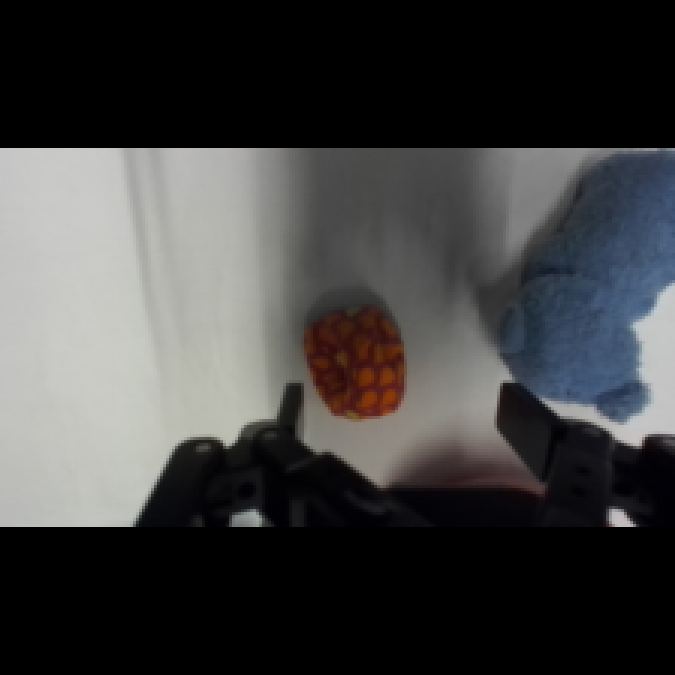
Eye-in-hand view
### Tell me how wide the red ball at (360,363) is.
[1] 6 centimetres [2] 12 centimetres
1

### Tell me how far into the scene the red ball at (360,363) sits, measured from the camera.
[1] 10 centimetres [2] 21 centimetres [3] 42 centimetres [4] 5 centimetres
2

